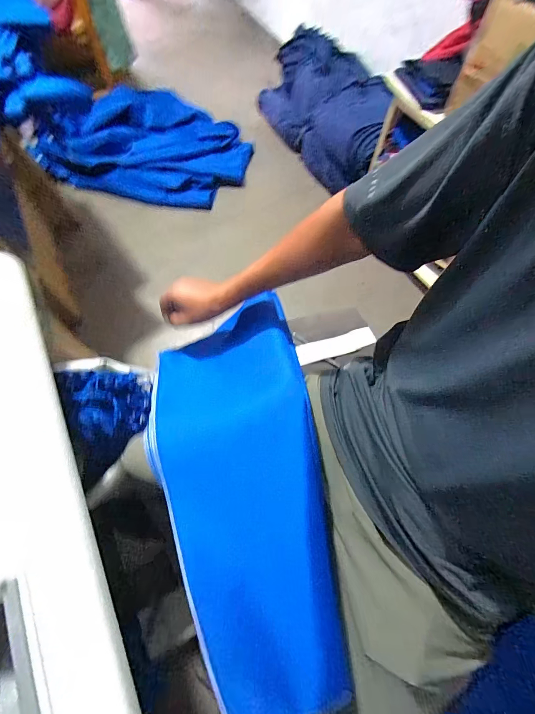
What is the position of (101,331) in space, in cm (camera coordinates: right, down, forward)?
(-61.4, -9.5, 120.2)

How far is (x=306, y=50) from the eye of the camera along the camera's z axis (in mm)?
1344

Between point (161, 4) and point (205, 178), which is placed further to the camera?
point (161, 4)

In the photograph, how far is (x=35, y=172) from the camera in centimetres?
116.4

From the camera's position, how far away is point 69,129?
1.329 m

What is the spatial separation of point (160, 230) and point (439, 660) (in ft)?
4.964

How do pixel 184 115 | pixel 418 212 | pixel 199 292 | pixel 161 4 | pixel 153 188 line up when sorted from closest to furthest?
pixel 418 212, pixel 199 292, pixel 153 188, pixel 184 115, pixel 161 4

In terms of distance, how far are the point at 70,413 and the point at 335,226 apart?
1.620ft

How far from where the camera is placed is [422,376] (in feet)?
1.192

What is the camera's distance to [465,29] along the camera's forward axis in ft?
3.079

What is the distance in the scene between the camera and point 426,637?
0.394 meters

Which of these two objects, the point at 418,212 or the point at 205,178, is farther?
the point at 205,178

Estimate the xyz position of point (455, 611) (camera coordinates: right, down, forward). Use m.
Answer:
(0.223, 0.302, 0.386)

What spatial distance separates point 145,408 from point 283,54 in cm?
168.4

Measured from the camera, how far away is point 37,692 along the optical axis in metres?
0.285

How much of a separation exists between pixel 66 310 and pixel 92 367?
0.680 metres

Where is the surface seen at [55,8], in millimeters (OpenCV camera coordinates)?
(-766, -1262, 1177)

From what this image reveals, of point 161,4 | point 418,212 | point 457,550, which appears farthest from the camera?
point 161,4

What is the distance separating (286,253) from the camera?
475 millimetres

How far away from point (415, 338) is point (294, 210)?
1591mm

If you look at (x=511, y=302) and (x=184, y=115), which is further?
(x=184, y=115)

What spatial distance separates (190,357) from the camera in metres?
0.606

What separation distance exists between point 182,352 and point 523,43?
104.6 centimetres
